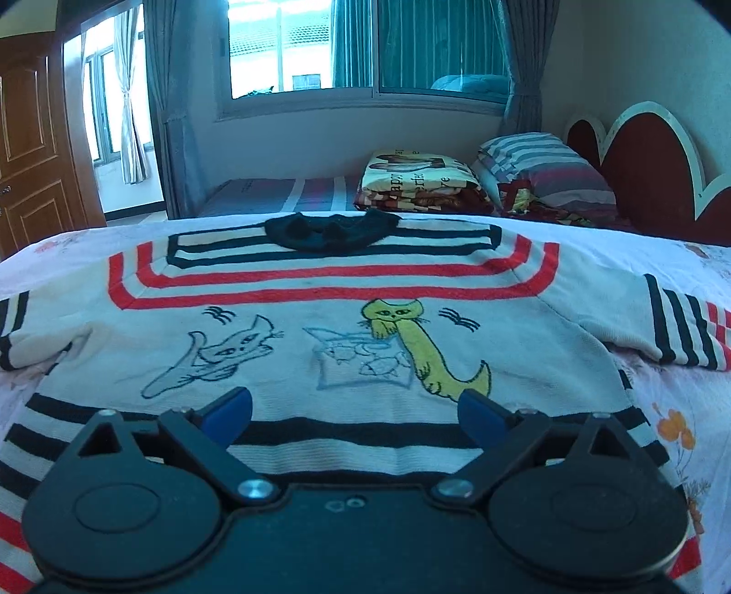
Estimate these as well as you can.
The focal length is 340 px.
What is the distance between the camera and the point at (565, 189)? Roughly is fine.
The depth is 111 cm.
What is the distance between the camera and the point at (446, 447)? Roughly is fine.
The depth is 16 cm.
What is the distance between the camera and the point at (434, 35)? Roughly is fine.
The depth is 151 cm.
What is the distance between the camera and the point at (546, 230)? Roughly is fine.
The depth is 42 cm.
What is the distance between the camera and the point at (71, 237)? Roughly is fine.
The depth is 45 cm.
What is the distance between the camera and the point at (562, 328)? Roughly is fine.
The depth is 24 cm.
